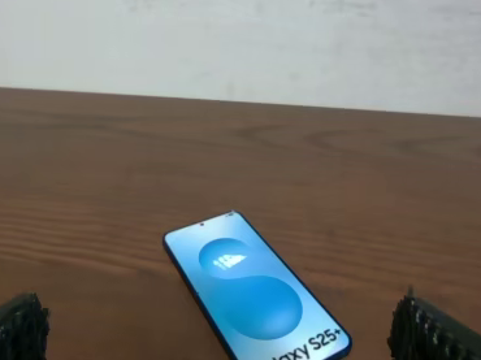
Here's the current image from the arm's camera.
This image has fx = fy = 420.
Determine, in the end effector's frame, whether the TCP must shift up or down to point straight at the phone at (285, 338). down
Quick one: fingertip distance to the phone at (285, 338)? 7.7 inches
